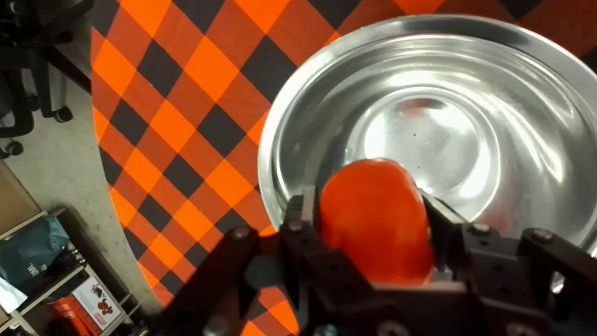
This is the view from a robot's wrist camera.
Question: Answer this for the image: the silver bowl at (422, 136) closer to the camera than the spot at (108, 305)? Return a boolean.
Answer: True

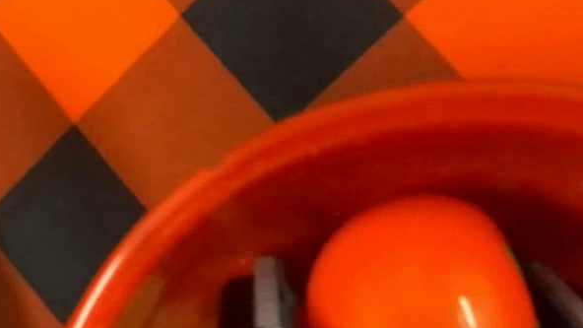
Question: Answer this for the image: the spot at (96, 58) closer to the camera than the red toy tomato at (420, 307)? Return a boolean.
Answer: False

